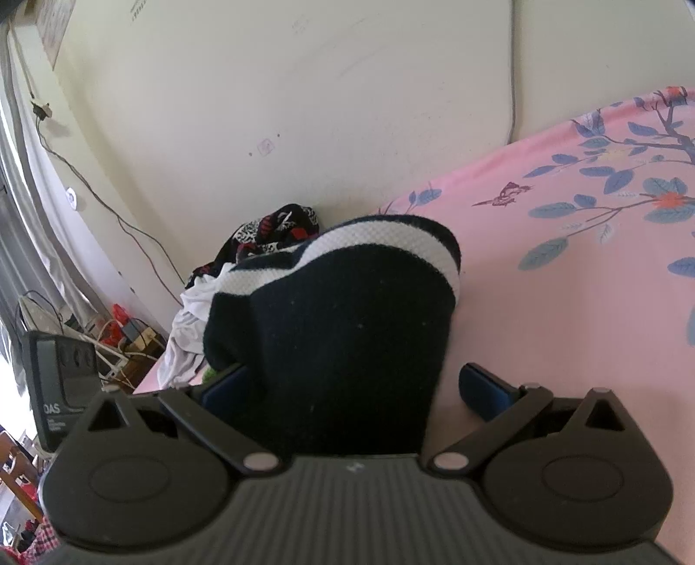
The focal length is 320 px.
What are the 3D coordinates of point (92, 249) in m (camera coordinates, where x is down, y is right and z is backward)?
(-0.127, -0.827, -0.745)

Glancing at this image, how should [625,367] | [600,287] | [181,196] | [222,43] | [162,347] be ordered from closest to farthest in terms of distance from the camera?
[625,367] < [600,287] < [222,43] < [181,196] < [162,347]

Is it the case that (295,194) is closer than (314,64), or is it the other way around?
(314,64)

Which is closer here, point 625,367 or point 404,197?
point 625,367

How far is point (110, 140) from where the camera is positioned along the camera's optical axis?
0.643 m

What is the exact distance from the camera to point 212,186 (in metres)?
0.617

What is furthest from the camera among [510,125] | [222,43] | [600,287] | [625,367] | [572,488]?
[222,43]

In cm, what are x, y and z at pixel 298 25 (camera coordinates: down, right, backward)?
(-39.9, -9.0, -35.9)

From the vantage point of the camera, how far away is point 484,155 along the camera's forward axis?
15.61 inches

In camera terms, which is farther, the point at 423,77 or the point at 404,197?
the point at 404,197

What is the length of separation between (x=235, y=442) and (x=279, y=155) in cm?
54.3

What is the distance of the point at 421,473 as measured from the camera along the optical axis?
0.053m

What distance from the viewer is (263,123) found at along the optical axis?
48.8 centimetres

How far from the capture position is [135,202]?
757 millimetres

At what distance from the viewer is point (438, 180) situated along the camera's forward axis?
447 millimetres

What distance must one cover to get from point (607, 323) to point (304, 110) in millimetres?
494

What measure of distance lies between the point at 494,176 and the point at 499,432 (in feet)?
1.285

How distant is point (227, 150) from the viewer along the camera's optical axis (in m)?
0.549

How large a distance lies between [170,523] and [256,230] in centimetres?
53.9

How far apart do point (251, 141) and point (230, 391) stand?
1.752ft

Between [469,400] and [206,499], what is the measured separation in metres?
0.108

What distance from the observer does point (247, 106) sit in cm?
47.7

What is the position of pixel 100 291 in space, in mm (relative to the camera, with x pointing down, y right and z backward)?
(3, -964, -924)
